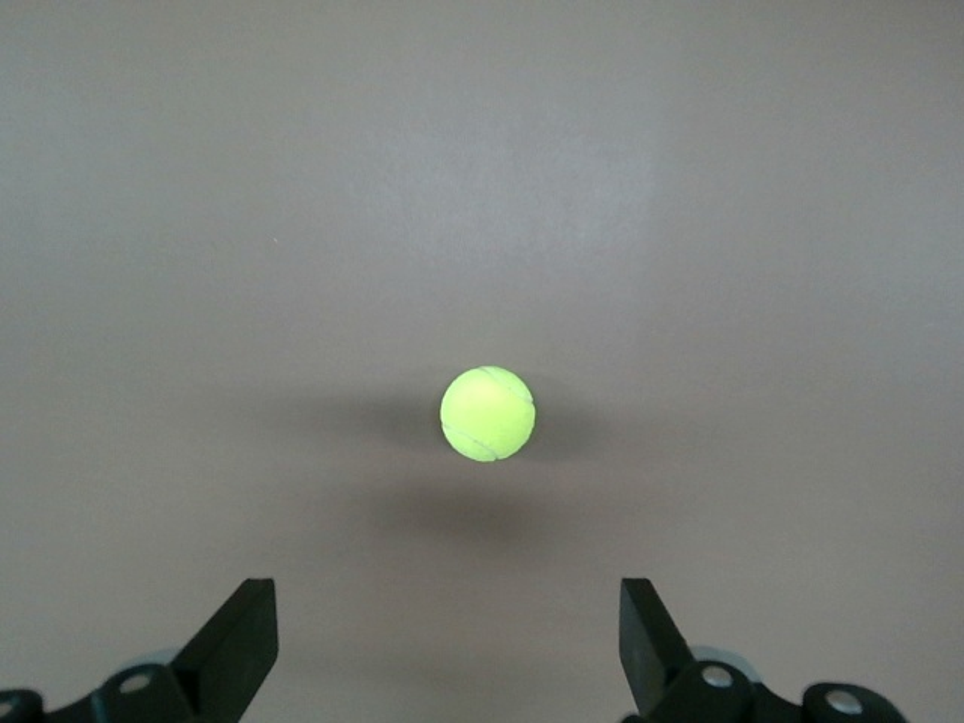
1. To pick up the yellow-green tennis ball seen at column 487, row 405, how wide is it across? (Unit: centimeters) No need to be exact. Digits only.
7
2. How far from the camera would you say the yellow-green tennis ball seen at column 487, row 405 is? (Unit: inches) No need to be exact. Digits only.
16
